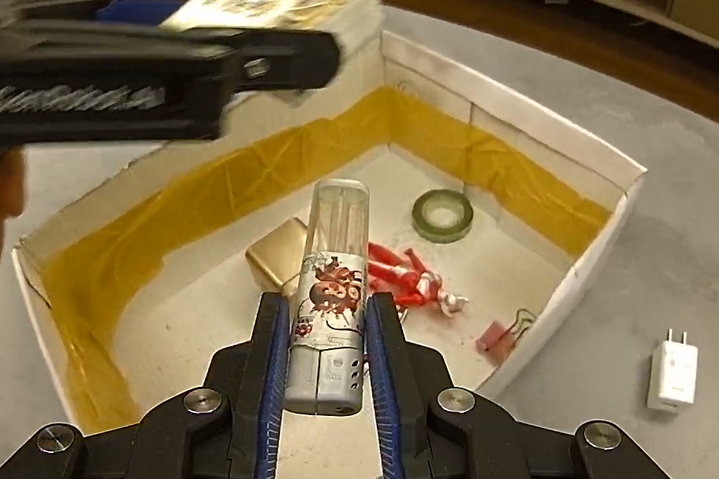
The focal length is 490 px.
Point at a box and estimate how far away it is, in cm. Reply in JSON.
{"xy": [137, 280], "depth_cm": 33.2}
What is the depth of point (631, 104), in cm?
45.2
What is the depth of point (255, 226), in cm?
38.5
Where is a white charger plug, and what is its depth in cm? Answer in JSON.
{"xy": [672, 390], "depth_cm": 22.8}
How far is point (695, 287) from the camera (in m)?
0.293
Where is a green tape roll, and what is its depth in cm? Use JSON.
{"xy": [444, 212], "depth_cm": 37.6}
